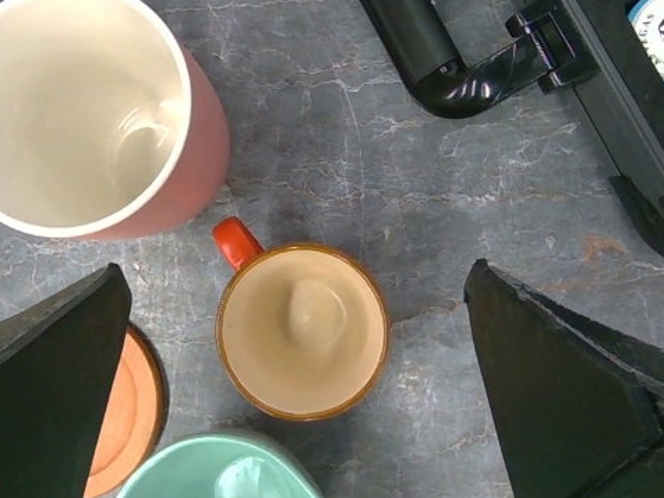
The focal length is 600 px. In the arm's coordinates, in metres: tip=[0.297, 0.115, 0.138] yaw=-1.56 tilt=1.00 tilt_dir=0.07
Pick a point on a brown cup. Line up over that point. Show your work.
Brown cup: pixel (303, 310)
Going straight down, the gripper lands at: (322, 277)
Gap right in the image ~ -0.009 m
Gap up in the image ~ -0.015 m
Image right, in the arm's axes = (cos(yaw), sin(yaw)) = (cos(-1.56), sin(-1.56)) = (0.011, -1.000)
Image up, in the arm's axes = (-sin(yaw), cos(yaw)) = (1.000, 0.011)
Move = gap right * image right + gap up * image up = -0.009 * (0.011, -1.000) + (-0.015) * (1.000, 0.011) = (-0.015, 0.009) m
New position = tip + move = (0.297, 0.115) + (-0.015, 0.009) = (0.282, 0.124) m
Distance to move = sqrt((-0.015)**2 + 0.009**2) = 0.017 m
Lined up before moving (within 0.02 m)? 0.017 < 0.02, so yes
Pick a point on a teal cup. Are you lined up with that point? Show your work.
Teal cup: pixel (221, 491)
Going straight down, the gripper lands at: (322, 277)
Gap right in the image ~ -0.047 m
Gap up in the image ~ -0.096 m
Image right, in the arm's axes = (cos(yaw), sin(yaw)) = (cos(-1.56), sin(-1.56)) = (0.011, -1.000)
Image up, in the arm's axes = (-sin(yaw), cos(yaw)) = (1.000, 0.011)
Move = gap right * image right + gap up * image up = -0.047 * (0.011, -1.000) + (-0.096) * (1.000, 0.011) = (-0.097, 0.046) m
New position = tip + move = (0.297, 0.115) + (-0.097, 0.046) = (0.200, 0.161) m
Distance to move = sqrt((-0.097)**2 + 0.046**2) = 0.107 m
Lined up (within 0.02 m)? 0.107 >= 0.02, so no
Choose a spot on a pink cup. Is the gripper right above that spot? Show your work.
Pink cup: pixel (85, 126)
Going straight down, the gripper lands at: (322, 277)
Gap right in the image ~ -0.102 m
Gap up in the image ~ 0.065 m
Image right, in the arm's axes = (cos(yaw), sin(yaw)) = (cos(-1.56), sin(-1.56)) = (0.011, -1.000)
Image up, in the arm's axes = (-sin(yaw), cos(yaw)) = (1.000, 0.011)
Move = gap right * image right + gap up * image up = -0.102 * (0.011, -1.000) + 0.065 * (1.000, 0.011) = (0.064, 0.103) m
New position = tip + move = (0.297, 0.115) + (0.064, 0.103) = (0.361, 0.218) m
Distance to move = sqrt(0.064**2 + 0.103**2) = 0.121 m
Lined up (within 0.02 m)? 0.121 >= 0.02, so no
